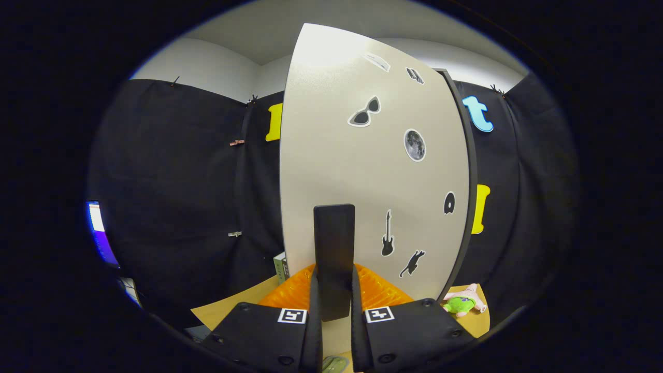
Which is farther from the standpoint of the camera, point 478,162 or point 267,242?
point 267,242

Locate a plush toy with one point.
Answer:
[462,303]

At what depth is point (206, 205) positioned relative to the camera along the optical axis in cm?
83.2

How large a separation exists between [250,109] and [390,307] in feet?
4.744

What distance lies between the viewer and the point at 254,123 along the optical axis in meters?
1.036

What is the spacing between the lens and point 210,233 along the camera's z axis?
82.8 cm

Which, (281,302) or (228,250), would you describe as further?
(228,250)

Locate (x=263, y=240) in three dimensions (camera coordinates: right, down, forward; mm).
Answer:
(-494, 375, 1060)

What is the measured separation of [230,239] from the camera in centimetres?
96.6

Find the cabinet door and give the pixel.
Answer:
(363,155)

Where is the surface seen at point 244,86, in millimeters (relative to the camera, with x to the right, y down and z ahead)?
(-823, -1108, 1077)

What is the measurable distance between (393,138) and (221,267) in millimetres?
1248

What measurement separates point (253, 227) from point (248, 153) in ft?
1.956

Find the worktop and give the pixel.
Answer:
(228, 308)

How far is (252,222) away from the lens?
106.8cm

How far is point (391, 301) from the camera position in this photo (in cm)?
8.0

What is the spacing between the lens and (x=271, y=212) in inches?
40.57

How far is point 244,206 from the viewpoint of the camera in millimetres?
1068

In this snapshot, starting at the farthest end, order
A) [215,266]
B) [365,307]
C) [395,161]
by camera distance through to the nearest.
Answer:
[215,266] → [395,161] → [365,307]

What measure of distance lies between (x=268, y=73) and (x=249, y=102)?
42.6 centimetres
